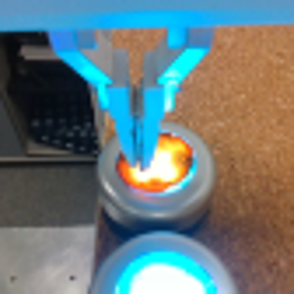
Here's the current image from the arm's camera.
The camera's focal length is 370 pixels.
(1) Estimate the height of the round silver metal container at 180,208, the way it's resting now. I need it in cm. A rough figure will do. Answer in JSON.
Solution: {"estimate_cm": 4}
